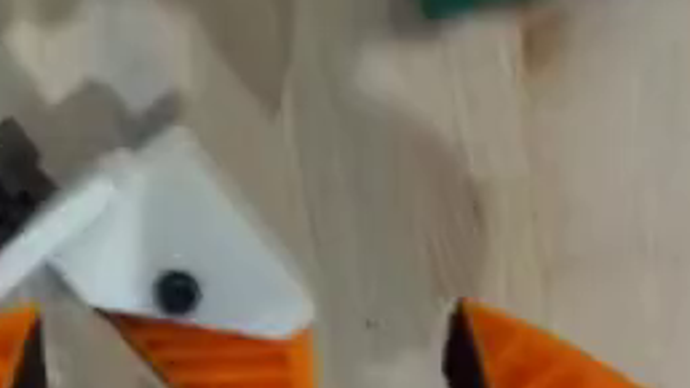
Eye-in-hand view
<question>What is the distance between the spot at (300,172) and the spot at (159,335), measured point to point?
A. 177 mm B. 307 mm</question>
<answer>A. 177 mm</answer>
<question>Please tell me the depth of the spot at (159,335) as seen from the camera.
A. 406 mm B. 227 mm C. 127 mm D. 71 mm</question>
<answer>B. 227 mm</answer>
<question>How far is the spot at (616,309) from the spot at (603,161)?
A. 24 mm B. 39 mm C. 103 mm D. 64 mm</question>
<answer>D. 64 mm</answer>
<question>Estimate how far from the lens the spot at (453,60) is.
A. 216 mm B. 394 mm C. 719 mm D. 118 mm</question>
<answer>B. 394 mm</answer>
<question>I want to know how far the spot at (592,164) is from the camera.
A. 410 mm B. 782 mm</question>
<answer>A. 410 mm</answer>
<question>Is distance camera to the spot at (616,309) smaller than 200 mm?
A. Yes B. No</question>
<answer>B. No</answer>
